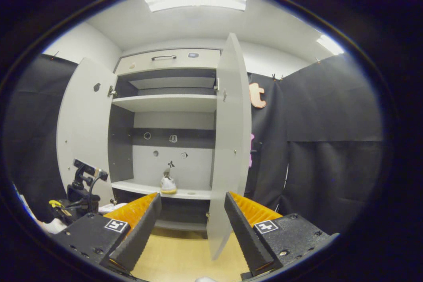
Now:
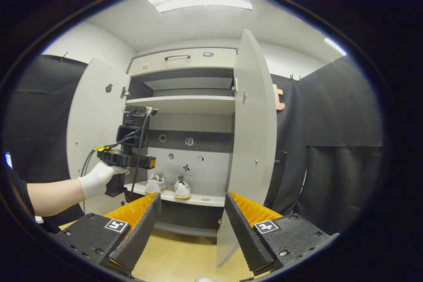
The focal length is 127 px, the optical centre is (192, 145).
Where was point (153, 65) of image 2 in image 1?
[140, 65]
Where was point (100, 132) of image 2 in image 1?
[88, 130]
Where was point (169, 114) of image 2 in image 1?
[153, 112]
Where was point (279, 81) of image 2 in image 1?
[261, 80]
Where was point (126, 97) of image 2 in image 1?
[113, 96]
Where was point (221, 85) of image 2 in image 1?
[204, 85]
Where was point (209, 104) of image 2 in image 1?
[192, 102]
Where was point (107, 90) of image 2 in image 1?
[95, 89]
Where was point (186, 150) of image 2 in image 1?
[170, 146]
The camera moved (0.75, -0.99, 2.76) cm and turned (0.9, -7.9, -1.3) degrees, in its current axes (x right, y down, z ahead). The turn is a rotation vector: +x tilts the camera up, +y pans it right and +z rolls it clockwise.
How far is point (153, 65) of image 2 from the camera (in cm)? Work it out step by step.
In image 1: (140, 65)
Lens distortion: too large to triangulate
Depth by eye: about 44.3 cm
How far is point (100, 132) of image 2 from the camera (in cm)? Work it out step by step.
In image 1: (88, 130)
Lens distortion: too large to triangulate
Depth by eye: about 37.5 cm
